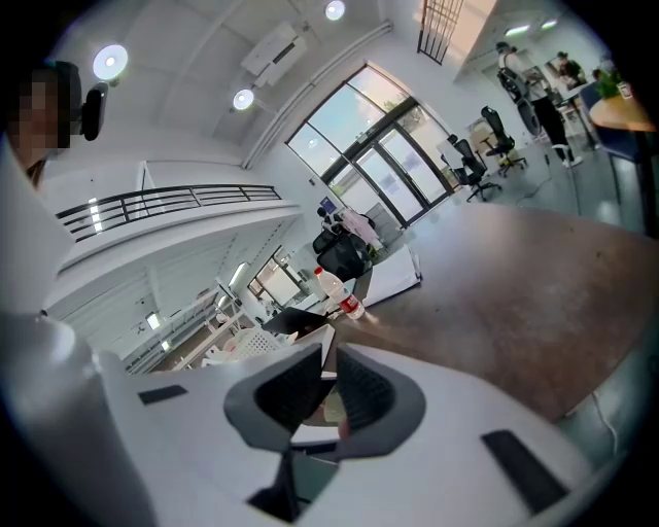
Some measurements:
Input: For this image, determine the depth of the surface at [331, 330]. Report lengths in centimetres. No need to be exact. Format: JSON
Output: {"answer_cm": 54}
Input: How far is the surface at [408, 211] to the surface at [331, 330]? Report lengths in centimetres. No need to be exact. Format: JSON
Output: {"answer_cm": 412}
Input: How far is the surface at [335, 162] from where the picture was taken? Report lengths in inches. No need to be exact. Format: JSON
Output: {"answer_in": 146}
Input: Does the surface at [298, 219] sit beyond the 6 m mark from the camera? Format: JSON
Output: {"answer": false}
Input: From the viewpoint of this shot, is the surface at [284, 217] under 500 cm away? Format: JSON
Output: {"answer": true}
